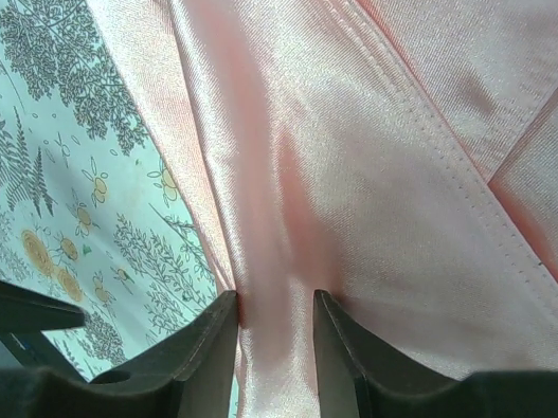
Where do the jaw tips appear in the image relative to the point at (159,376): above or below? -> above
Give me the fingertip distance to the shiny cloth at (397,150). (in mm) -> 65mm
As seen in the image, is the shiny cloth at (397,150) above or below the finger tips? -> above
